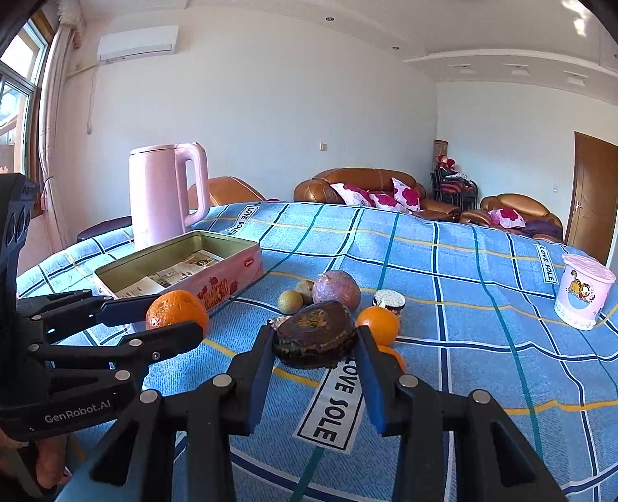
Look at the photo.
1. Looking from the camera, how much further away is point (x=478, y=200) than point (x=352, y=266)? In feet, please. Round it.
About 10 ft.
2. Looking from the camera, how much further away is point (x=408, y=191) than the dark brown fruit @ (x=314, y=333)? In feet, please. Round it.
About 10 ft.
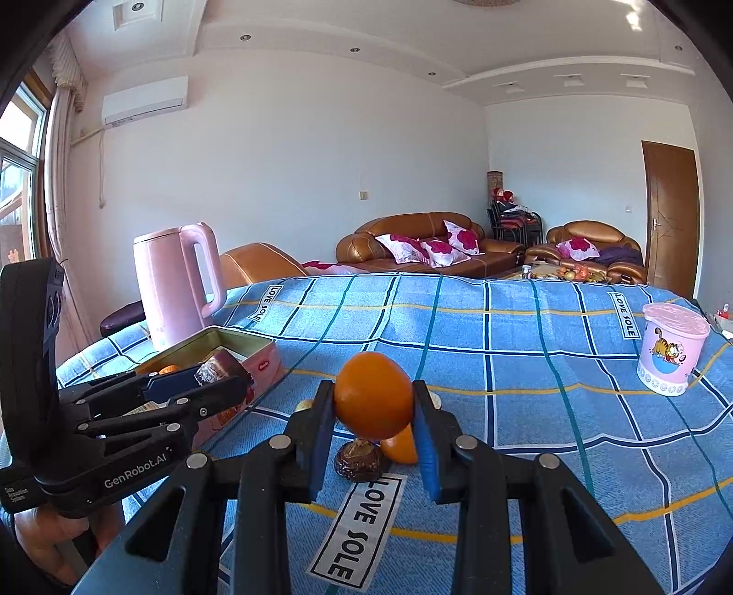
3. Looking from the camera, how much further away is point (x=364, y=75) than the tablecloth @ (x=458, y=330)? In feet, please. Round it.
About 6 ft.
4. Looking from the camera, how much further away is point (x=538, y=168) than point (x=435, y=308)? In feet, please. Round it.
About 9 ft.
